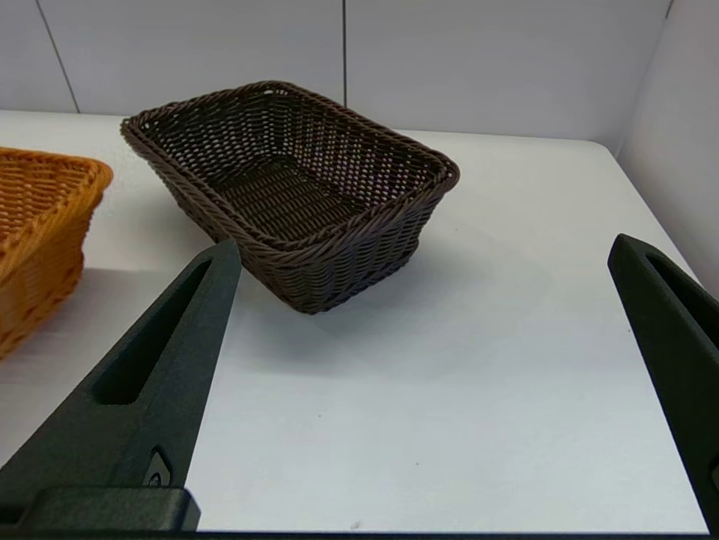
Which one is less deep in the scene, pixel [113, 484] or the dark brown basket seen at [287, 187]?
Looks like pixel [113, 484].
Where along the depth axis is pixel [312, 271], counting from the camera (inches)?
Estimated at 14.9 inches.
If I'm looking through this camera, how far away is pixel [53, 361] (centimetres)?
Close to 37.1 centimetres.
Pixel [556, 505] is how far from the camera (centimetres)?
30.4 centimetres or so.
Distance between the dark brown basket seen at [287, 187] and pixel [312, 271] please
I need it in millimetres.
approx 225 millimetres
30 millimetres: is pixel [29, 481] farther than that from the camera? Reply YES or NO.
YES
